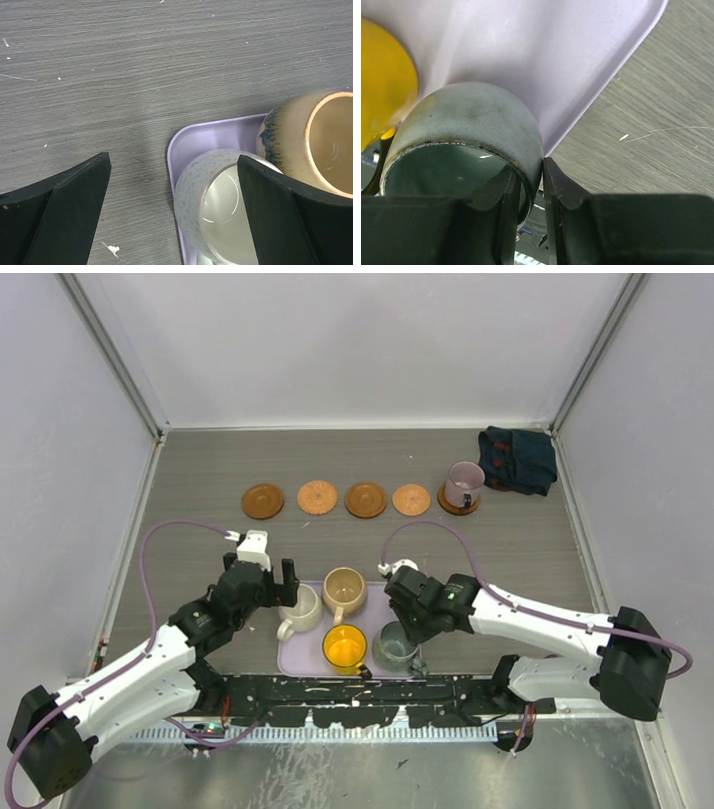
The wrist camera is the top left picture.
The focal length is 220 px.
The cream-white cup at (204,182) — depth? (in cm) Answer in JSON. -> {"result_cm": 15.5}
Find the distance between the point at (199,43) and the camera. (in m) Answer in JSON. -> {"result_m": 0.259}
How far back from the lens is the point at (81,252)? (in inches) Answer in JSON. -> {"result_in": 4.1}
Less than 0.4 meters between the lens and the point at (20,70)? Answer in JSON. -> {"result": true}
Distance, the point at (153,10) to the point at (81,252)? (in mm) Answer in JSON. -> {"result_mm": 255}
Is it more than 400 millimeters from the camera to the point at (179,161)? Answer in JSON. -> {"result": false}
